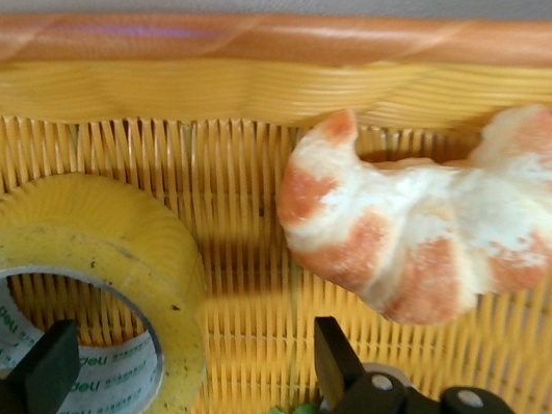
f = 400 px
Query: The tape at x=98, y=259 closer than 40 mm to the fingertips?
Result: No.
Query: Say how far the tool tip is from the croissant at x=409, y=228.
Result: 0.090 m.
